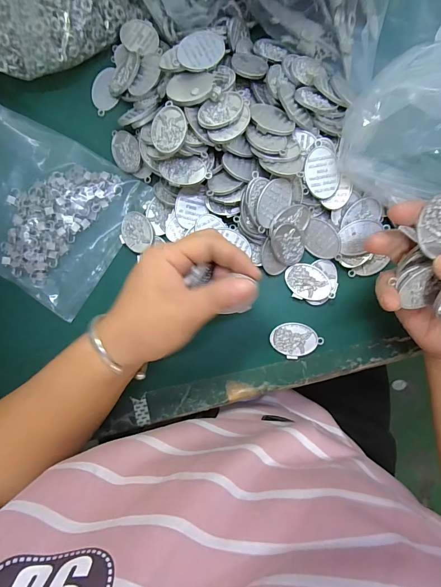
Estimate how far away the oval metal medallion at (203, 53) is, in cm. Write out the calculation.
Edges: (176, 51), (225, 51)
Physical size ≈ 4.1 cm
Size in the image = 225 - 176 = 49 px
Focal length ≈ 320 px
Depth = focal length × physical size / size in the image = 320 × 4.1 / 49 = 26.8 cm
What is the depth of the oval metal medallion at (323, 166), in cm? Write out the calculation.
Edges: (321, 139), (321, 200)
Physical size ≈ 5.2 cm
Size in the image = 200 - 139 = 61 px
Depth = focal length × physical size / size in the image = 320 × 5.2 / 61 = 27.3 cm
